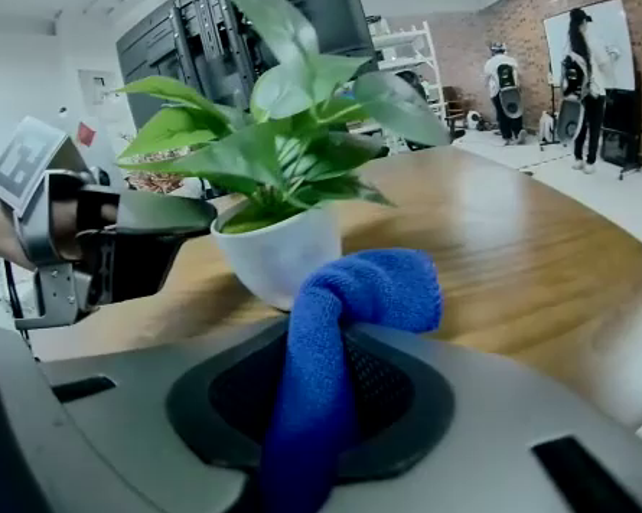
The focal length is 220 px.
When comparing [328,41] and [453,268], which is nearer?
[453,268]

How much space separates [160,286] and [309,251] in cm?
14.2

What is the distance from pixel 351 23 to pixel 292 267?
2.893 feet

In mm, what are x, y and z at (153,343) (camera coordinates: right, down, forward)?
(-160, 91, 181)

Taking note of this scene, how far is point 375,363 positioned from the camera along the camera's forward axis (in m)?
0.078

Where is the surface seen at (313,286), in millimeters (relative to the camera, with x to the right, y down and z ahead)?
(-4, 15, 108)

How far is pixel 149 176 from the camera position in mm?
452

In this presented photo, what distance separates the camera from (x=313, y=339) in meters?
0.095

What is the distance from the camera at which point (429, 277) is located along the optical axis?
0.114 metres

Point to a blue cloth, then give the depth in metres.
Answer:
(358, 293), 0.108 metres

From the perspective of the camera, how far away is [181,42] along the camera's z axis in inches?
18.15

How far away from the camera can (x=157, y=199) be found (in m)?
0.136

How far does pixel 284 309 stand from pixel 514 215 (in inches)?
9.87

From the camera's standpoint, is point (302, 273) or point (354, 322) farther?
point (302, 273)

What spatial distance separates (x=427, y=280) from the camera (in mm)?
114

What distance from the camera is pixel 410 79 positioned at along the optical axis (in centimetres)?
150.1

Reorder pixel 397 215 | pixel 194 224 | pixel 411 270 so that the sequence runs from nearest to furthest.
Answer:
1. pixel 411 270
2. pixel 194 224
3. pixel 397 215

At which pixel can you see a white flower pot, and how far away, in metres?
(282, 255), 0.145 metres
